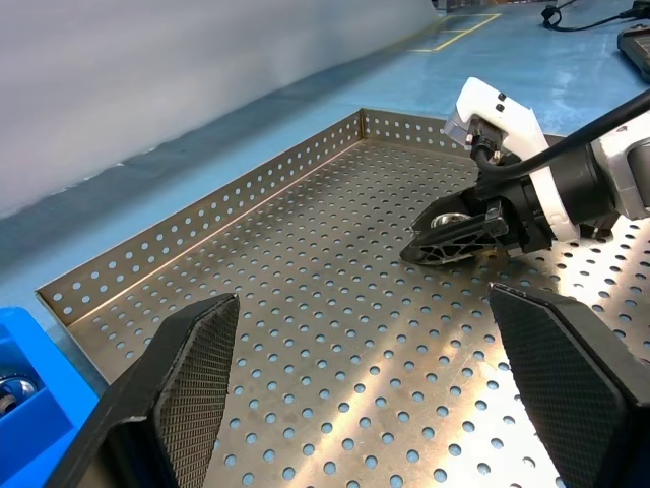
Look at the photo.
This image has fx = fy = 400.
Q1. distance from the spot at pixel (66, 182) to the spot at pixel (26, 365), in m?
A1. 0.354 m.

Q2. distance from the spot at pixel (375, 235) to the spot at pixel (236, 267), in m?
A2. 0.115 m.

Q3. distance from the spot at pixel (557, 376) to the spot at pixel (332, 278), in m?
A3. 0.222 m.

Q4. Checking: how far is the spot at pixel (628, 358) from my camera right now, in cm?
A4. 6.5 cm.

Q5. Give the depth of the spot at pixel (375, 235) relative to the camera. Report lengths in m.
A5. 0.325 m.

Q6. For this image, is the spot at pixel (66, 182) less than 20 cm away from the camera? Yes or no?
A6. No.

